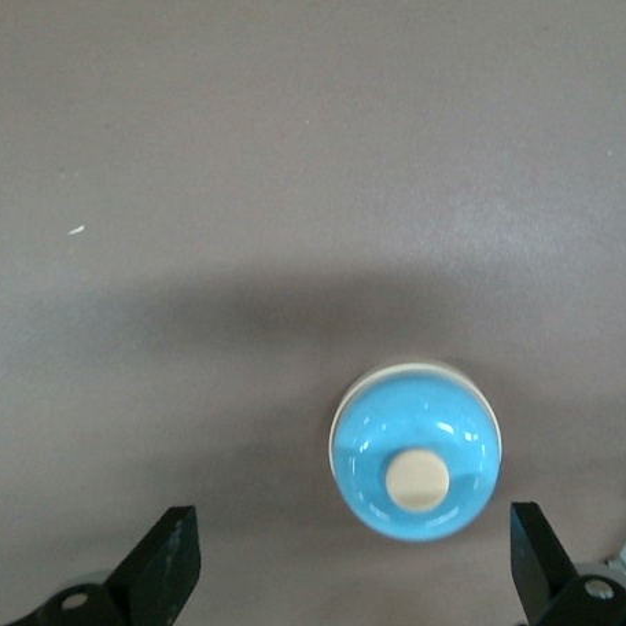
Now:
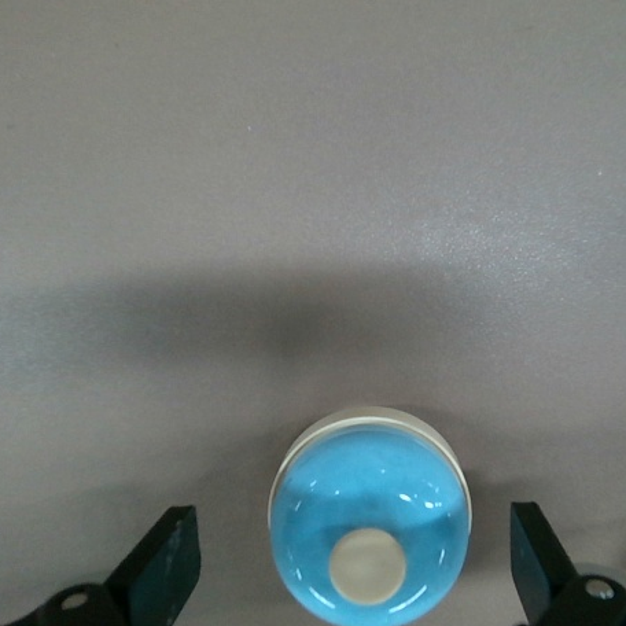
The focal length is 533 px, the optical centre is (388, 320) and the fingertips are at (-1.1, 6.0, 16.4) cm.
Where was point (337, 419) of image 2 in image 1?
[383, 369]
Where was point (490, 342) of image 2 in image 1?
[516, 301]
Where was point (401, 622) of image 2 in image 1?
[440, 534]
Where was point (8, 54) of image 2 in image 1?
[105, 63]
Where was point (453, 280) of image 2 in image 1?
[482, 248]
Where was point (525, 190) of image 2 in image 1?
[544, 169]
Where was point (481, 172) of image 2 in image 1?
[505, 154]
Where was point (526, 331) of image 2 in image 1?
[547, 291]
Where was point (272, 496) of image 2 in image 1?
[332, 436]
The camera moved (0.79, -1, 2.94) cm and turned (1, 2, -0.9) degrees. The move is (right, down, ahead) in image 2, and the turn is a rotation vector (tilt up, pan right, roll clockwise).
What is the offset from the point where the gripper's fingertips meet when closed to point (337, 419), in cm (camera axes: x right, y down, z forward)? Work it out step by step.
In image 1: (383, 369)
Lens distortion: small
With the camera's turn undone = (383, 369) rotated by (-1, -2, 0.9) degrees = (364, 378)
Shift in y = 378 - 419 = -41 px
Pixels from centre = 378 - 320 = 58 px
Depth = (focal length * move down - pixels from centre * move ahead) / shift = (533 * (-1) - 58 * 2.94) / (-41) = (-533 - 170.52) / (-41) = -703.52 / (-41) = 17.2 cm
Right of the camera = (x - centre x) * depth / focal length = (337 - 388) * 17.2 / 533 = -1.6 cm
Down from the camera = (y - centre y) * depth / focal length = (419 - 320) * 17.2 / 533 = 3.2 cm
From the fingertips = (right, down, depth) - fingertips = (-1.6, 3.2, 17.2) - (-1.1, 6.0, 16.4) = (-0.5, -2.8, 0.8) cm
Between the fingers? no
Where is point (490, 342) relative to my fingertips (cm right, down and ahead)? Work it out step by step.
In image 1: (516, 301)
Lens distortion: small
With the camera's turn undone = (516, 301) rotated by (-1, -2, 0.9) degrees = (497, 312)
Shift in y = 312 - 342 = -30 px
Pixels from centre = 312 - 320 = -8 px
Depth = (focal length * move down - pixels from centre * move ahead) / shift = (533 * (-1) - (-8) * 2.94) / (-30) = (-533 - (-23.52)) / (-30) = -509.48 / (-30) = 17.0 cm
Right of the camera = (x - centre x) * depth / focal length = (490 - 388) * 17.0 / 533 = 3.3 cm
Down from the camera = (y - centre y) * depth / focal length = (342 - 320) * 17.0 / 533 = 0.7 cm
From the fingertips = (right, down, depth) - fingertips = (3.3, 0.7, 17.0) - (-1.1, 6.0, 16.4) = (4.4, -5.3, 0.6) cm
Between the fingers? no
